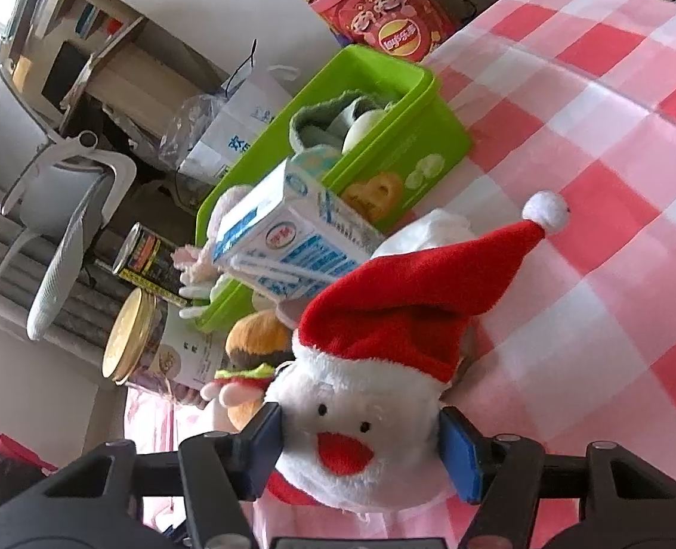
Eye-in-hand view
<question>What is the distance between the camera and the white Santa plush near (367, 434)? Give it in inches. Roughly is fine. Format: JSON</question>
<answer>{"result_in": 5}</answer>
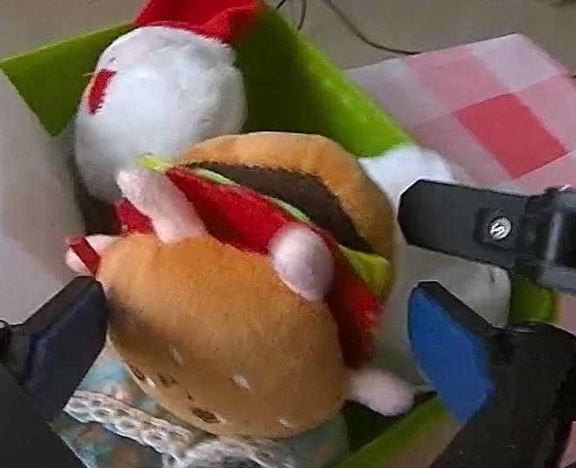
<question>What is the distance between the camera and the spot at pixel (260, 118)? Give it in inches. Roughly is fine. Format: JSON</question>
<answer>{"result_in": 13}</answer>
